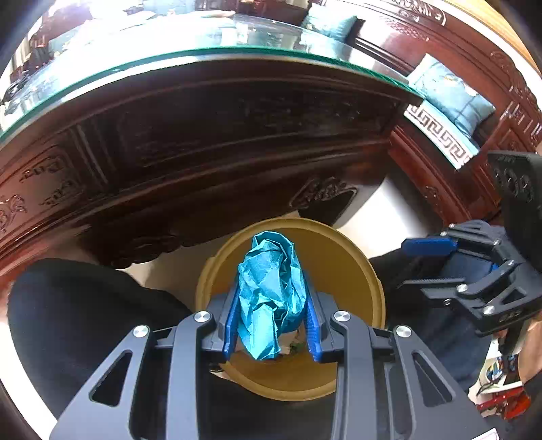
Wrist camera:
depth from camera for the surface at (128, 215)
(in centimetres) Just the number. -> 20
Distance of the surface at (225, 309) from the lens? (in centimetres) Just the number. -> 8
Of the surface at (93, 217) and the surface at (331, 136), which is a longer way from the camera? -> surface at (331, 136)
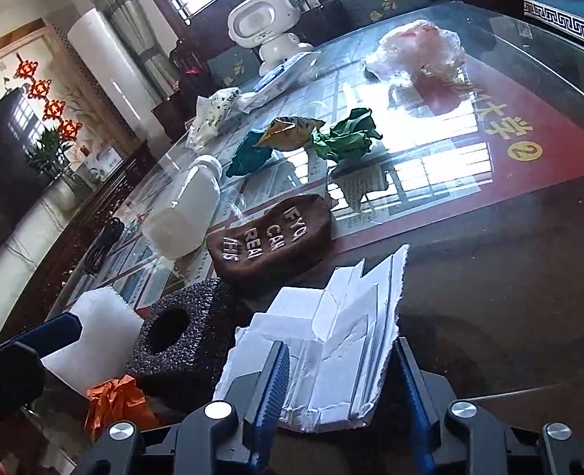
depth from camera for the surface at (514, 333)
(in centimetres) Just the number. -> 10
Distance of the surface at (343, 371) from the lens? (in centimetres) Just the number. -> 10
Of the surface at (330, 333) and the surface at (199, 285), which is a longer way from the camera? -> surface at (199, 285)
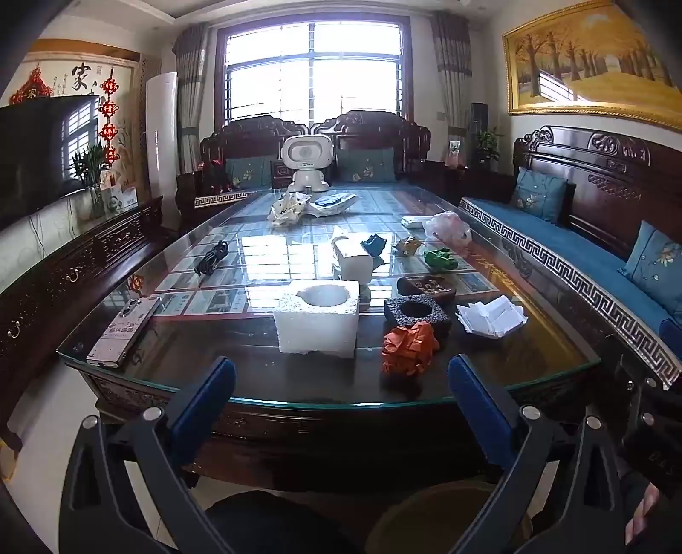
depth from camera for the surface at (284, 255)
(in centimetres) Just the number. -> 52
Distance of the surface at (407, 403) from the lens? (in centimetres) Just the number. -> 22
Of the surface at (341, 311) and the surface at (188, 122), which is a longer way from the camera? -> surface at (188, 122)
